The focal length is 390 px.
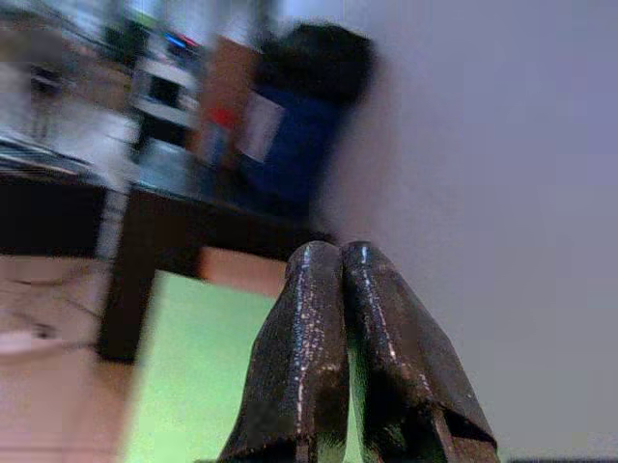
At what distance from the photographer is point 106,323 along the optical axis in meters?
0.924

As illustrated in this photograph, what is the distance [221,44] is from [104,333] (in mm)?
812

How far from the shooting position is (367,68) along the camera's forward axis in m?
1.012

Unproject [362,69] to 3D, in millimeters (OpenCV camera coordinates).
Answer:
(139, -410, 1008)

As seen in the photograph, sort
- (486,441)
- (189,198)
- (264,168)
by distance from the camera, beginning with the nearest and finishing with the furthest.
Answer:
(486,441), (189,198), (264,168)

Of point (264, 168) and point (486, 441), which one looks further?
point (264, 168)

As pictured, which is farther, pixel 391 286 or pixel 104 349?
pixel 104 349

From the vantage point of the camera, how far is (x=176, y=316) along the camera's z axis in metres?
0.488

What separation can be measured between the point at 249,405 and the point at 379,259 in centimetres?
3.9

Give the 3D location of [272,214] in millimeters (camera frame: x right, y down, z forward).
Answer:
(-88, -33, 948)

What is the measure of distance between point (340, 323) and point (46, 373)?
107.9 cm

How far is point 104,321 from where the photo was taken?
0.922m

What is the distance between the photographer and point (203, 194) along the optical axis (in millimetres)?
910

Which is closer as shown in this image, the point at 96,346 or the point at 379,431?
the point at 379,431

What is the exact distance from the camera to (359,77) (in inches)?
39.87

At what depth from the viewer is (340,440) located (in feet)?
0.199

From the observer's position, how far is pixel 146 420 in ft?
1.116

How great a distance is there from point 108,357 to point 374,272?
1061 mm

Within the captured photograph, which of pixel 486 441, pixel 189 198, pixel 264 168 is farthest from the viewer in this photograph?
pixel 264 168

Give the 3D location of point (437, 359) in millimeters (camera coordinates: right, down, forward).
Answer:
(21, 21, 63)

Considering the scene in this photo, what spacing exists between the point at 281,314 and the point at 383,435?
0.026 meters

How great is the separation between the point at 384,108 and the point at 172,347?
728 millimetres

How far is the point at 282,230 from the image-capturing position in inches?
35.94
